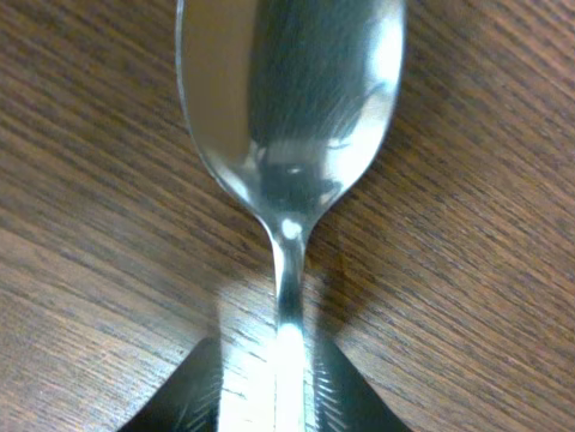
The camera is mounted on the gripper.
What's the depth to the surface at (22, 25)?
A: 7.4 centimetres B: 3.8 centimetres C: 14.2 centimetres D: 27.3 centimetres
A
Which one is more in the foreground, the surface at (416, 405) or the surface at (52, 105)?
A: the surface at (52, 105) B: the surface at (416, 405)
A
Tell me the distance from the viewpoint to the surface at (151, 232).
A: 4.9 centimetres B: 8.7 centimetres
B
What's the camera depth reading for the surface at (170, 24)?
A: 7.7 centimetres B: 72.7 centimetres C: 34.3 centimetres D: 16.2 centimetres
A
What distance separates the surface at (270, 249) from the camera?
A: 9.1 centimetres B: 5.5 centimetres
A
Please report the distance between the lens and the surface at (232, 101).
A: 12.6 centimetres B: 4.4 centimetres C: 7.4 centimetres D: 21.4 centimetres
C
